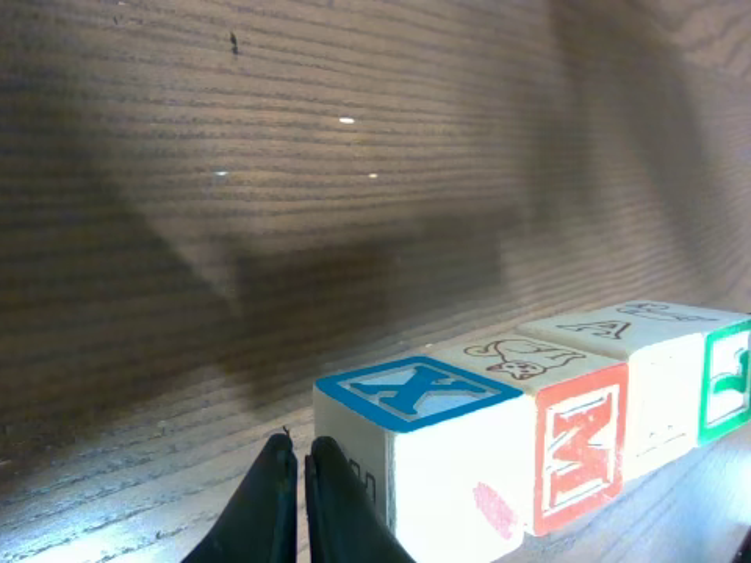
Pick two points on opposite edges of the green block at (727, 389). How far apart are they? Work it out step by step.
Real span ≈ 2.8 cm
Endpoints: (725, 434), (732, 326)
Apparent span = √((732 − 725)² + (434 − 326)²) = 108 px
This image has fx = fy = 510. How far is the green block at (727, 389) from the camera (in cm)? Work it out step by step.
Distance = focal length × real span / apparent span = 510 × 2.8 / 108 = 13.2 cm
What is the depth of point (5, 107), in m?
0.093
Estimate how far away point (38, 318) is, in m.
0.097
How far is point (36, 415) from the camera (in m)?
0.097
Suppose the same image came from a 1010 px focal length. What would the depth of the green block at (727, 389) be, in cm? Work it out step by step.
Distance = focal length × real span / apparent span = 1010 × 2.8 / 108 = 26.2 cm
